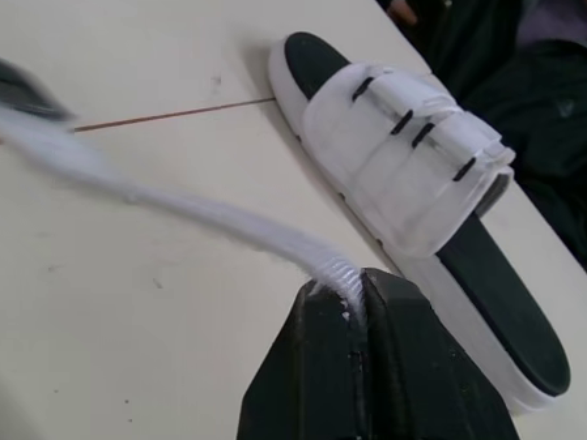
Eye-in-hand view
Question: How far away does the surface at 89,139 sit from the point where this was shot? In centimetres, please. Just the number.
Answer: 20.1

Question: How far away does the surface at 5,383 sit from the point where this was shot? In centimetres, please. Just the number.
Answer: 13.6

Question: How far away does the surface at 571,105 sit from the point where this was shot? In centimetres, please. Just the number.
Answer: 86.2

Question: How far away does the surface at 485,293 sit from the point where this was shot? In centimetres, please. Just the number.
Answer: 29.4

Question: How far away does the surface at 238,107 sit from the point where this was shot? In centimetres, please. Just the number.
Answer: 29.5

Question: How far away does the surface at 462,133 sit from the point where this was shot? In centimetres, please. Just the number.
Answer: 26.7

